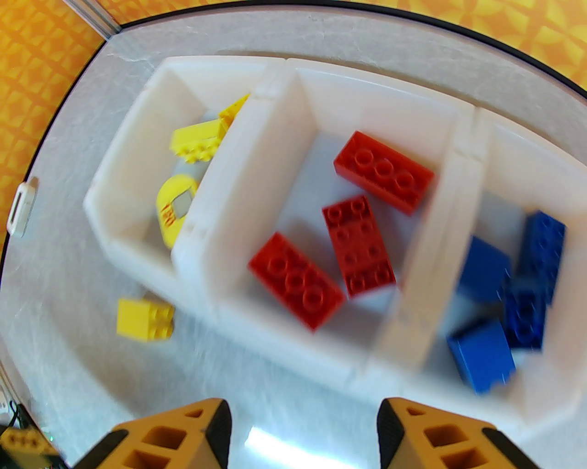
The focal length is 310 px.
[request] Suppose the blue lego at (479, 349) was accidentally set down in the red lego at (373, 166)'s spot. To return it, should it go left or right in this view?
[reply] right
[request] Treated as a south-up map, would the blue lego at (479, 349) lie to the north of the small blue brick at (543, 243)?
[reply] yes
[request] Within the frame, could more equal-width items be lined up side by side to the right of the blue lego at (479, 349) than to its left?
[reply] no
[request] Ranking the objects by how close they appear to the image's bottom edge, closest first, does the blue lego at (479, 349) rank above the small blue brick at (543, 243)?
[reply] yes
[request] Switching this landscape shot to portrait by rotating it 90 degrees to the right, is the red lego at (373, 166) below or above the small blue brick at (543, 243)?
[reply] above
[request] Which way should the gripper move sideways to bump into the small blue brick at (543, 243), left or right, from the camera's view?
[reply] right
